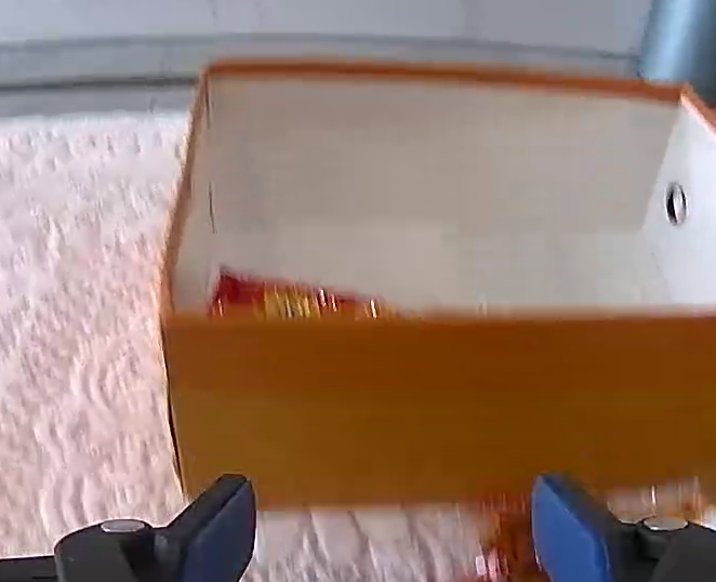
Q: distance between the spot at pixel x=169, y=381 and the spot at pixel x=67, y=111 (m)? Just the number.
1.324
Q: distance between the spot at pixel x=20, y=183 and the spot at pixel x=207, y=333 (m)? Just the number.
0.333
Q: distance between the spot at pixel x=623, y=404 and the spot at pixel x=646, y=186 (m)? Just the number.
0.232
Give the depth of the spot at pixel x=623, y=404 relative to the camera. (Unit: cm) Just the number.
32.1
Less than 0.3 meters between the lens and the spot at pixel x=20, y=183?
no
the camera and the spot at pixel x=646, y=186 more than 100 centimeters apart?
no
